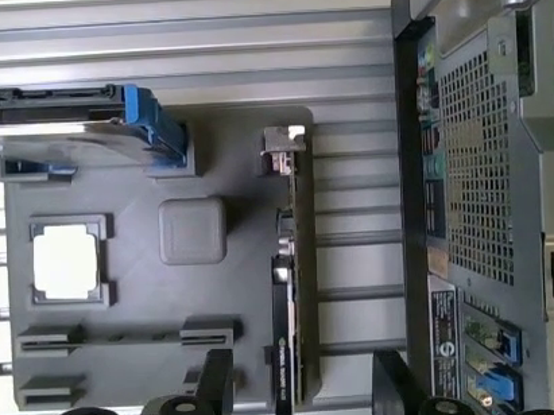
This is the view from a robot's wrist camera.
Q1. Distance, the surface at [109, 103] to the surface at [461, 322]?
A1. 0.270 m.

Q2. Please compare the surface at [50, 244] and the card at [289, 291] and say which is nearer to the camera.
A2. The card at [289, 291].

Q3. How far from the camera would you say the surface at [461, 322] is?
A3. 0.363 m.

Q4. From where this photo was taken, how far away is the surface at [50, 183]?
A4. 0.366 m.

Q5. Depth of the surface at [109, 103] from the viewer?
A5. 0.221 m.

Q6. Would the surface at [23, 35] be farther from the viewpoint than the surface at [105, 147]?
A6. Yes.

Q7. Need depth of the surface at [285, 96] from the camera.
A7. 0.377 m.

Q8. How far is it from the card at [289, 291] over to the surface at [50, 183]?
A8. 0.188 m.

